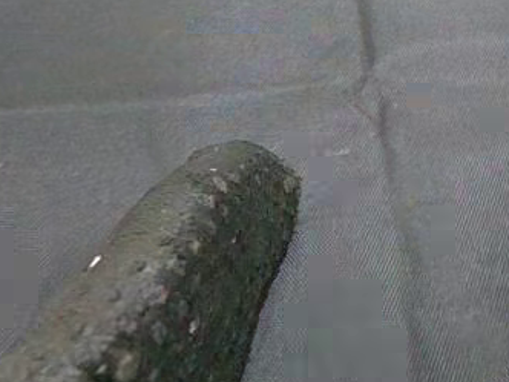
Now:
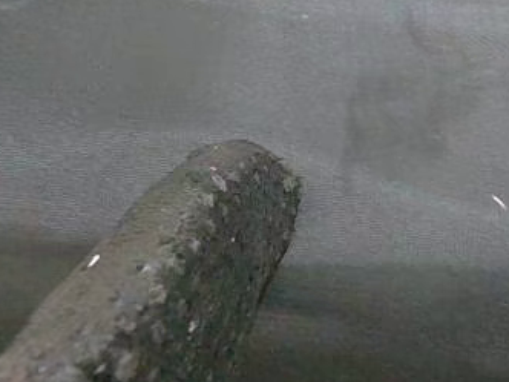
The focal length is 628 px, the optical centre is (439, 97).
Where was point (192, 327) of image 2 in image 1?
on the gripper
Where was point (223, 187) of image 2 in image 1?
on the gripper
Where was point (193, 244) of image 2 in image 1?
on the gripper
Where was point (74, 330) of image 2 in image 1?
on the gripper
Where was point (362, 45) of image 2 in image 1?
[79, 194]
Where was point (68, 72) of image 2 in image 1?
out of view
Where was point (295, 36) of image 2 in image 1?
out of view
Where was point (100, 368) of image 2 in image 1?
on the gripper
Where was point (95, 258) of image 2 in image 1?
on the gripper
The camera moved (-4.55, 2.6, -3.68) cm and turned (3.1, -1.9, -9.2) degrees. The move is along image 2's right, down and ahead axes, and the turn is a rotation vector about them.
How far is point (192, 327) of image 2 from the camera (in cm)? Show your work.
Match in image 1: it moves with the camera, so can't triangulate
Estimated depth ≈ 6.7 cm
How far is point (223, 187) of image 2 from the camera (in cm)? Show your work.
Match in image 1: it moves with the camera, so can't triangulate
Estimated depth ≈ 7.8 cm
